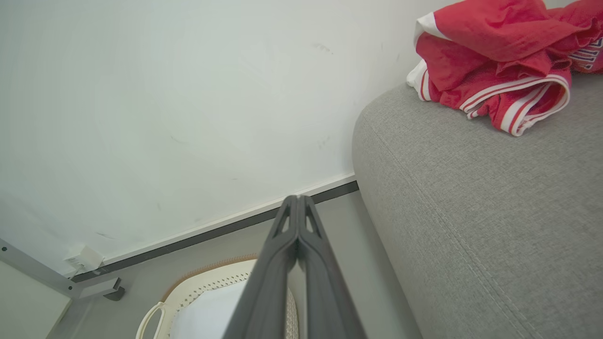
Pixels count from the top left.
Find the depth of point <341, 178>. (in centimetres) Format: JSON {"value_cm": 71.2}
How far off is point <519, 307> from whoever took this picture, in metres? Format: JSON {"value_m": 0.148}
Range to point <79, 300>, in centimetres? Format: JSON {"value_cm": 74.4}
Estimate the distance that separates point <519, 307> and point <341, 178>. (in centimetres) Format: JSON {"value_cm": 57.5}
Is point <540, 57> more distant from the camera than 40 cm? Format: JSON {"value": false}
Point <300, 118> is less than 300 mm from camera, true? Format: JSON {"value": false}
